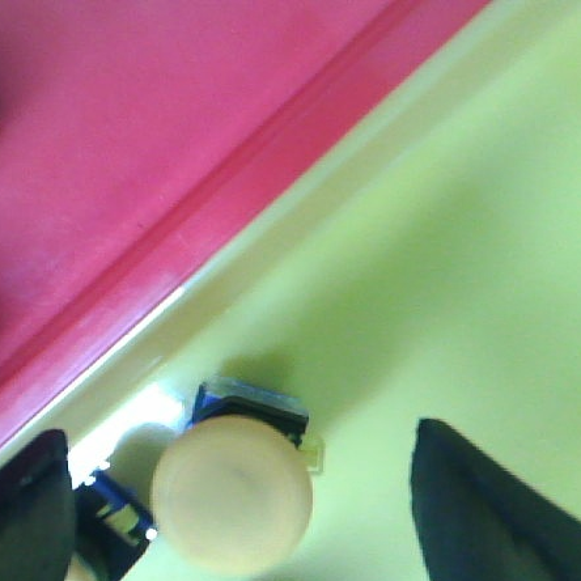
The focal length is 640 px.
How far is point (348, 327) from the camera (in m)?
0.223
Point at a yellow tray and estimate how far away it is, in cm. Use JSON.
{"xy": [476, 263], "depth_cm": 21.9}
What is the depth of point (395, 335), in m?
0.222
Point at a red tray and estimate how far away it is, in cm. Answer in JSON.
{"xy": [151, 118], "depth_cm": 22.3}
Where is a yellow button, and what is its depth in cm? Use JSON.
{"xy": [230, 490], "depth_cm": 15.2}
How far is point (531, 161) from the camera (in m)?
0.216
